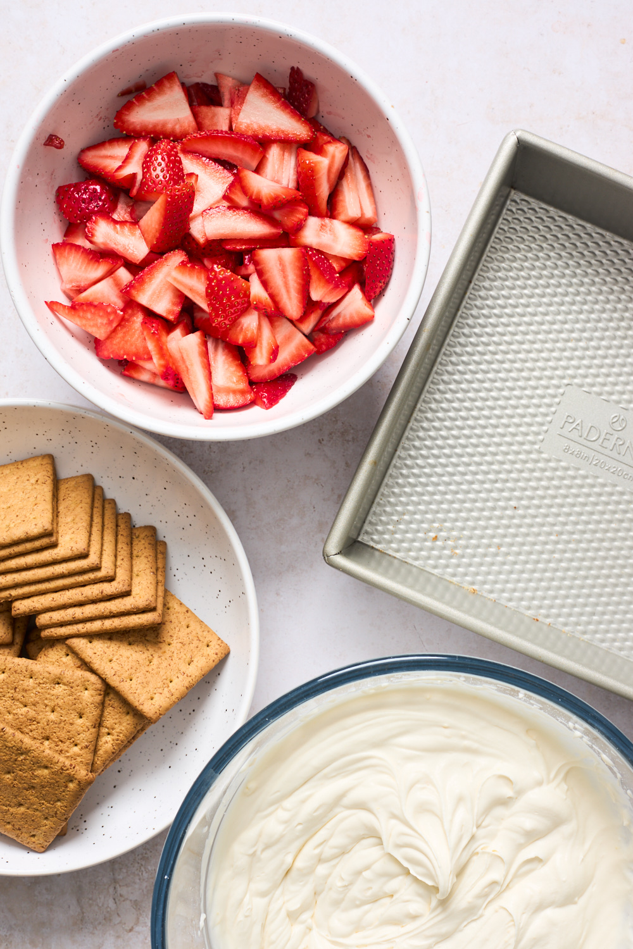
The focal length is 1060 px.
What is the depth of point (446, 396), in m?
0.523
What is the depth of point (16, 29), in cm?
54.1
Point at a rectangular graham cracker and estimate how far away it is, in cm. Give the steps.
Pixel: (156, 658)
Opposite edges: (93, 670), (224, 643)
Size in pixels = √((224 − 93)² + (670 − 643)²) = 134 px
Real size ≈ 6.6 cm
Depth = focal length × real size ÷ size in pixels = 1060 × 6.6 ÷ 134 = 52.2 cm
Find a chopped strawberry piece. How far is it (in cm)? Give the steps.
Pixel: (225, 147)
Opposite edges: (182, 140), (262, 154)
Size in pixels = √((262 − 182)² + (154 − 140)²) = 81 px
Real size ≈ 3.7 cm
Depth = focal length × real size ÷ size in pixels = 1060 × 3.7 ÷ 81 = 48.4 cm
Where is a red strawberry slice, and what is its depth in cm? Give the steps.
Pixel: (194, 369)
Opposite edges: (183, 336), (209, 417)
Size in pixels = √((209 − 183)² + (417 − 336)²) = 85 px
Real size ≈ 4.0 cm
Depth = focal length × real size ÷ size in pixels = 1060 × 4.0 ÷ 85 = 49.9 cm
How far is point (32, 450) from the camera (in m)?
0.532
